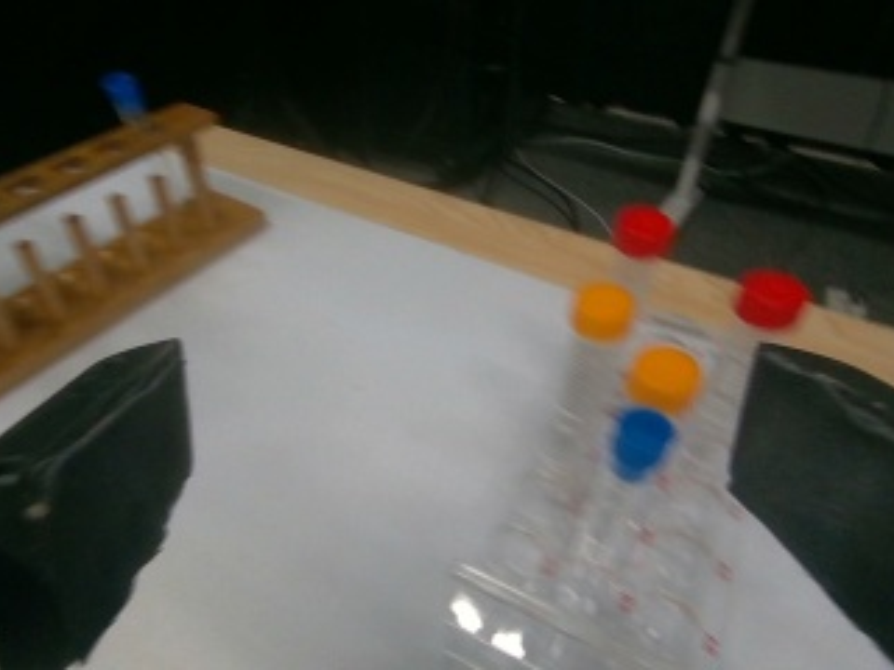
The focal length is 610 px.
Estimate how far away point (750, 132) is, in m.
1.824
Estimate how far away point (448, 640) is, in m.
0.242
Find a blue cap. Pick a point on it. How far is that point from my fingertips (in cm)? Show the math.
Where the fingertips would meet: pixel (446, 369), depth: about 11.2 cm
Blue cap: pixel (643, 439), depth: about 16.9 cm
Ahead = object depth - fingertip depth = 16.9 - 11.2 = 5.7 cm
Right of the fingertips: about 6.0 cm
Down from the fingertips: about 2.3 cm
Straight-line distance = sqrt(ahead^2 + right^2 + down^2) = sqrt(5.7^2 + 6.0^2 + 2.3^2) = 8.6 cm
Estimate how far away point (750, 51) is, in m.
1.395
